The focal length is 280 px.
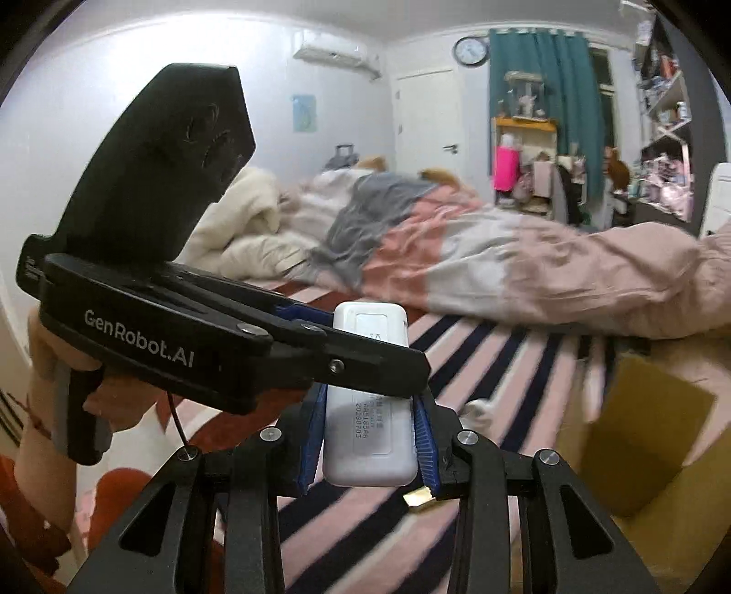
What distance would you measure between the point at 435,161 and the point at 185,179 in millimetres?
3374

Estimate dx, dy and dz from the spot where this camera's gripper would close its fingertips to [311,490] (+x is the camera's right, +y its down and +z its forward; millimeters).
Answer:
(-57, 152, 121)

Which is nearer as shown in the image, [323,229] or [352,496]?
[352,496]

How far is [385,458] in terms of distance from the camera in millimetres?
88

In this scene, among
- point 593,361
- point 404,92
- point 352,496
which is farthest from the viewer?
point 404,92

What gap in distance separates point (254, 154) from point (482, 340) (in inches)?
93.09

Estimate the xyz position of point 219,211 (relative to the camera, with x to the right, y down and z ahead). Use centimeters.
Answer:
(-41.3, -28.5, 68.9)

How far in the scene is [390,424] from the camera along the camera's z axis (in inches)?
3.72

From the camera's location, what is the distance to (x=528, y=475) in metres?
0.06

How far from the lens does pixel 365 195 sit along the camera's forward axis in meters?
0.74

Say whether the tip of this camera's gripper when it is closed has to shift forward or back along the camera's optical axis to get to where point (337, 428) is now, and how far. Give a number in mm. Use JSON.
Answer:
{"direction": "back", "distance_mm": 36}

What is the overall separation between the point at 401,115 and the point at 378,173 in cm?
291.3

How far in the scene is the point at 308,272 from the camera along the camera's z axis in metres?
0.70

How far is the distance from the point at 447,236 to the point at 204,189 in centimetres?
54.9

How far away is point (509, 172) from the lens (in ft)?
6.66

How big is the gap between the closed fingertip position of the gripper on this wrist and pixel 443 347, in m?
0.36

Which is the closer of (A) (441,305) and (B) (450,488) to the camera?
(B) (450,488)

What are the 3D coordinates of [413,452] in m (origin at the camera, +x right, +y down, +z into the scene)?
(0.017, 0.049, 0.090)

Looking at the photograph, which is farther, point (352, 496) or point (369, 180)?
point (369, 180)

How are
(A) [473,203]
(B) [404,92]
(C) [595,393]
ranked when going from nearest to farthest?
(C) [595,393]
(A) [473,203]
(B) [404,92]

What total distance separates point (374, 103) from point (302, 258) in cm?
299.0

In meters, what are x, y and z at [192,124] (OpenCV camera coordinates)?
(-0.055, -0.060, 0.063)

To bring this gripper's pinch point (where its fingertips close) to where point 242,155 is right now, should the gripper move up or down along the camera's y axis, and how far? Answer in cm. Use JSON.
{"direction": "up", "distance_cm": 11.1}

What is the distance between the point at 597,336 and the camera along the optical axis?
435 millimetres

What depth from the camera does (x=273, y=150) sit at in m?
2.10

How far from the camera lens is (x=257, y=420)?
0.33 metres

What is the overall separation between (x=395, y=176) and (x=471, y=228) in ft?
1.02
